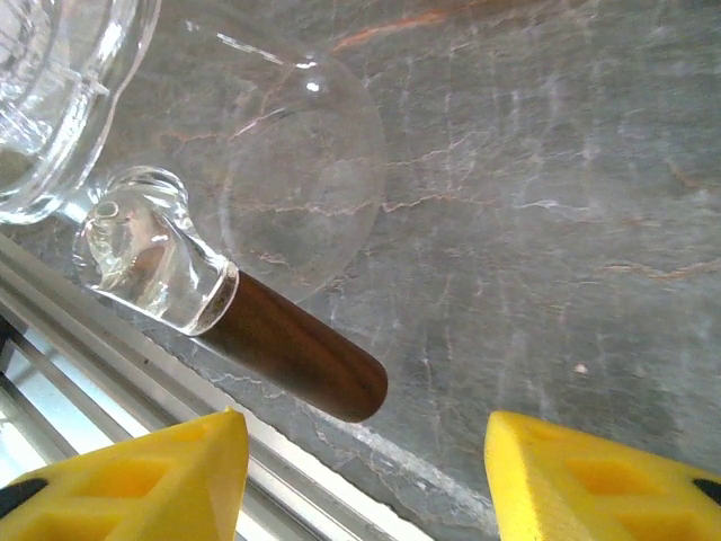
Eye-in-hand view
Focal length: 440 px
Question: I'm trying to figure out if the brown wooden handle @ (294, 351) or point (562, 18) is closer to the camera. Which?
Answer: the brown wooden handle @ (294, 351)

Question: camera-to-point (340, 81) minus camera-to-point (568, 313)? Round it.
Answer: 6 centimeters

Question: Point (398, 407) — depth? Round it.
Answer: 17 centimeters

Question: Which is closer to where the photo was taken from, point (505, 175) or point (141, 131)?
Answer: point (505, 175)

Question: I need to know: is point (10, 254) over 18 centimeters from the camera?
Answer: yes

Question: What's the length of the vector from the brown wooden handle @ (294, 351) to point (568, 313)? Round it.
Answer: 9 centimeters

